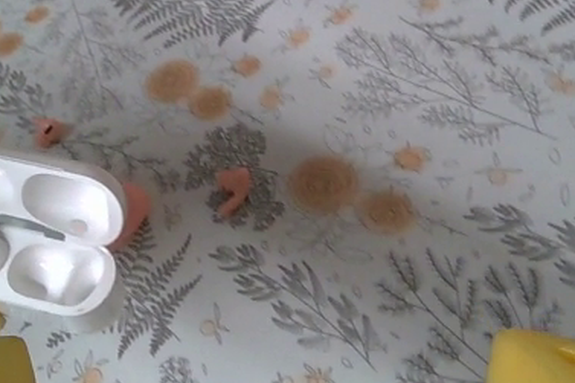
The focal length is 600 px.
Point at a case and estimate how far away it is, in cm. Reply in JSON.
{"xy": [23, 229], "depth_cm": 16.5}
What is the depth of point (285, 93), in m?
0.404
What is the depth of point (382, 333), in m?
0.295
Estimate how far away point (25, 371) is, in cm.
9.1
